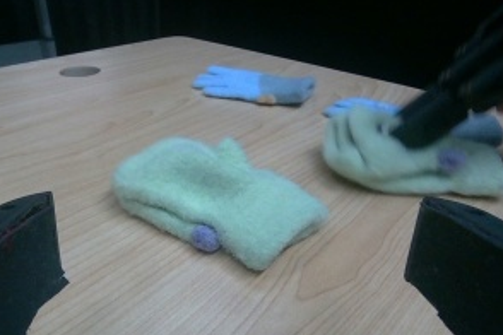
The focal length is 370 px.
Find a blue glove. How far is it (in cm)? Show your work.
Location: (257, 88)
Endpoints: (196, 79), (312, 93)
Size in pixels = sqrt((312 - 196)**2 + (93 - 79)**2) = 117 px
Physical size ~ 12.7 cm
Distance from the camera = focal length * physical size / size in pixels = 370 * 12.7 / 117 = 40.2 cm
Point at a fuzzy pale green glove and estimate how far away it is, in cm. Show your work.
Location: (189, 185)
Endpoints: (137, 154), (302, 238)
Size in pixels = sqrt((302 - 137)**2 + (238 - 154)**2) = 185 px
Physical size ~ 10.6 cm
Distance from the camera = focal length * physical size / size in pixels = 370 * 10.6 / 185 = 21.2 cm
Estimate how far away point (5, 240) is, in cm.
7.0
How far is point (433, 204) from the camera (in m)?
0.086
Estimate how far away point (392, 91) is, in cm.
42.2
